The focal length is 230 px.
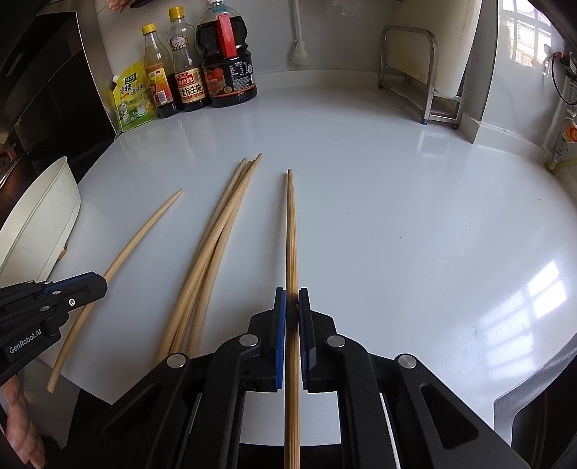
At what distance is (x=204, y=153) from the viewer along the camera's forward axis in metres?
0.28

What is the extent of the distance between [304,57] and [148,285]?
1.653 ft

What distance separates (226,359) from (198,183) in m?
0.21

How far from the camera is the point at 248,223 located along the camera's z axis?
187 millimetres

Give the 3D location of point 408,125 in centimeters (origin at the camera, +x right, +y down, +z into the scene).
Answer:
(18.5, -17.2, 29.2)

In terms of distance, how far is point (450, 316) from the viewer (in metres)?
0.12

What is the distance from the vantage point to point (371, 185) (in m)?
0.21

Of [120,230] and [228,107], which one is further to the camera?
[228,107]

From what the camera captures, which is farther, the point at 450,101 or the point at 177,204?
the point at 450,101

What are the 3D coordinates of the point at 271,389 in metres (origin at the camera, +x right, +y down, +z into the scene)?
(-0.006, 0.052, 0.064)

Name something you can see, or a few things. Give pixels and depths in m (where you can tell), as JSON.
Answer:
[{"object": "metal rack", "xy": [418, 72], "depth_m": 0.266}, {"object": "white container", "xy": [40, 221]}]

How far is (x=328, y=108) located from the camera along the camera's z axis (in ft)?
1.11

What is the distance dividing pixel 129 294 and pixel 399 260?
0.710 ft

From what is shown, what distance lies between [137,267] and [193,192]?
0.10 metres

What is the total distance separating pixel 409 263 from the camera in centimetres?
15.0

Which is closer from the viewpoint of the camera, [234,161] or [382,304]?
[382,304]

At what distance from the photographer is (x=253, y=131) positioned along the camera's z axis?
299 mm

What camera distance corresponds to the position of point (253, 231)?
0.18 m
